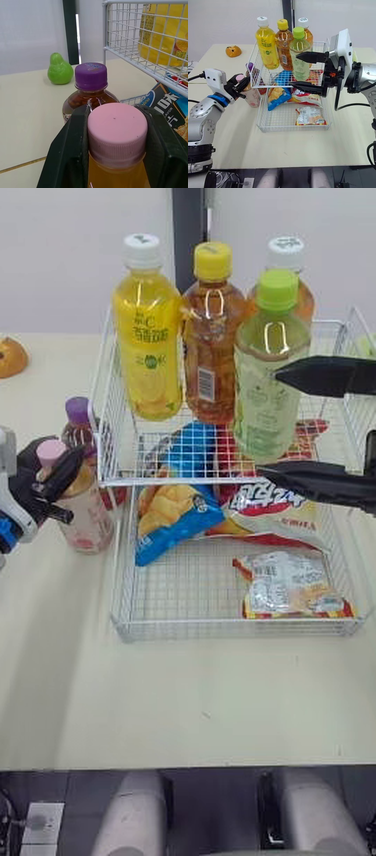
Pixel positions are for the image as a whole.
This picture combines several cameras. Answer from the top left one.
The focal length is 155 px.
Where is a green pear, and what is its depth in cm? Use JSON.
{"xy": [60, 69], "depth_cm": 42.3}
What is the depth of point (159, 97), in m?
0.198
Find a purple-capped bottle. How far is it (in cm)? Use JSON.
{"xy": [91, 77], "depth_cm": 13.0}
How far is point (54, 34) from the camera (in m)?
0.654
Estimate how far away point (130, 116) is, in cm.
8.0
